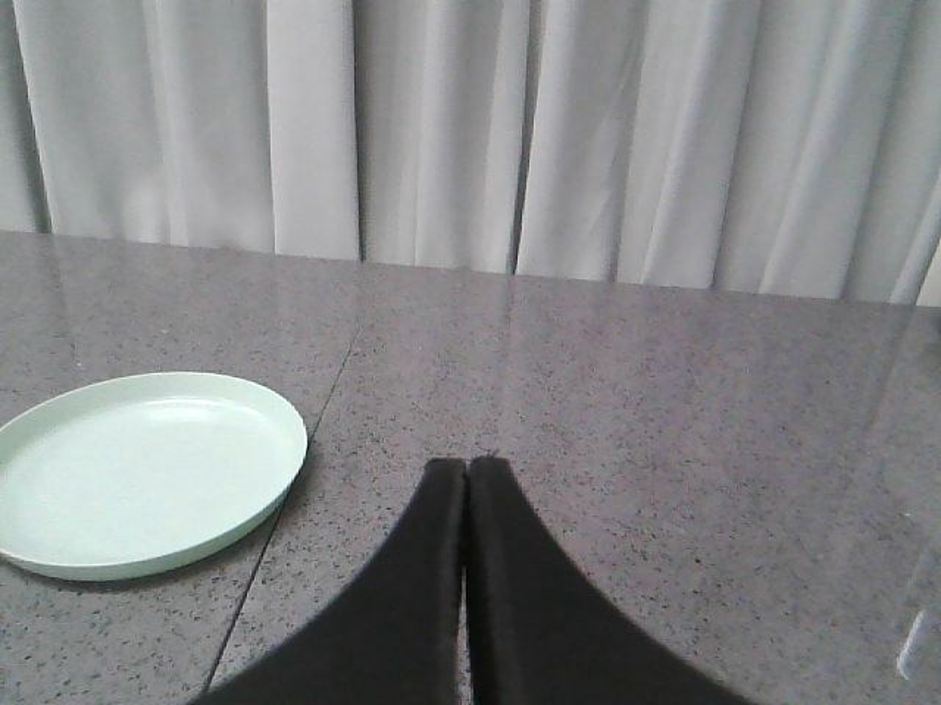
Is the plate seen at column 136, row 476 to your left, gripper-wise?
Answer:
yes
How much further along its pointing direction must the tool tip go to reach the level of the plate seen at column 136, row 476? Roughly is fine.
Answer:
The plate seen at column 136, row 476: 27 centimetres.
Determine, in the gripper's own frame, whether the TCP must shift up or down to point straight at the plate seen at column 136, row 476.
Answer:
It's down in the gripper's frame.
